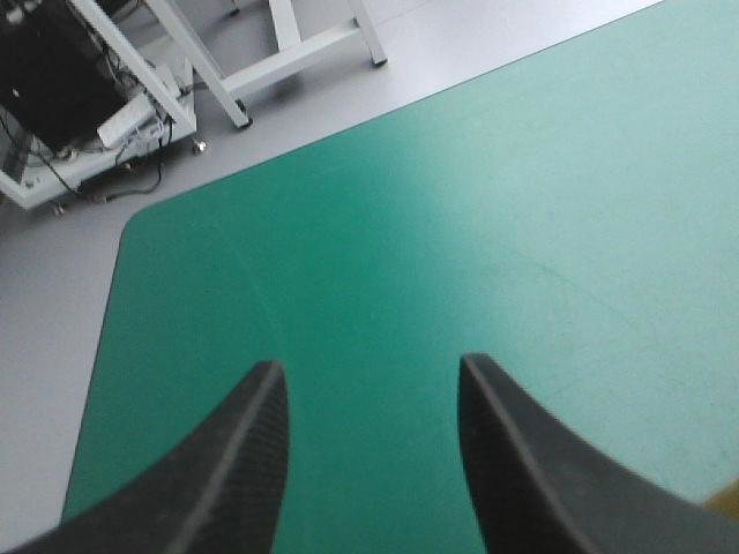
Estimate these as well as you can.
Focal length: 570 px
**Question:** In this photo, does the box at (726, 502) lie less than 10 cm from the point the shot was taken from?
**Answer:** no

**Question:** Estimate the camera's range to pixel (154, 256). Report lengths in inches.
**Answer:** Roughly 22.1 in.

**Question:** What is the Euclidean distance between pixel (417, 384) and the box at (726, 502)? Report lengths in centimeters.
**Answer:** roughly 18.2 cm

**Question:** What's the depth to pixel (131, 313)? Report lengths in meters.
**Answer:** About 0.527 m.

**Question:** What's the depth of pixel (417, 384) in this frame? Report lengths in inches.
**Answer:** Maybe 15.4 in.

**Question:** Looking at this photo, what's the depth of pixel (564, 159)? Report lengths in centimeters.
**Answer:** Roughly 46.6 cm.

